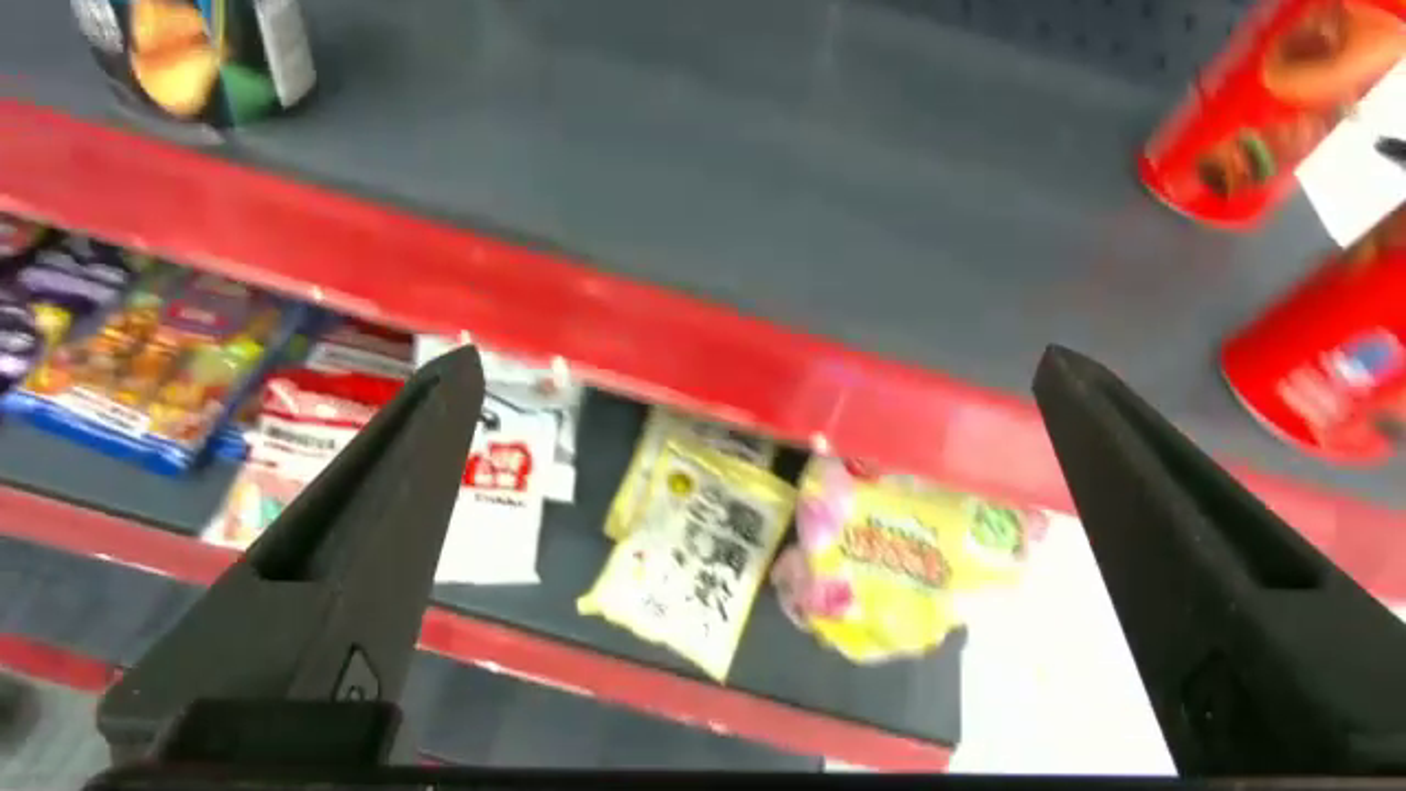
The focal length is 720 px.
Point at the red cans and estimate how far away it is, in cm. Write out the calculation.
Position in the image: (1288, 110)
Edges: (1227, 53), (1324, 136)
Apparent span = sqrt((1324 - 1227)**2 + (136 - 53)**2) = 128 px
True span ~ 5.9 cm
Distance from the camera = focal length * true span / apparent span = 720 * 5.9 / 128 = 33.2 cm
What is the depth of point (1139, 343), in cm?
29.5
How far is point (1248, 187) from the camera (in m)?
0.354
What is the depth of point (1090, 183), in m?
0.365
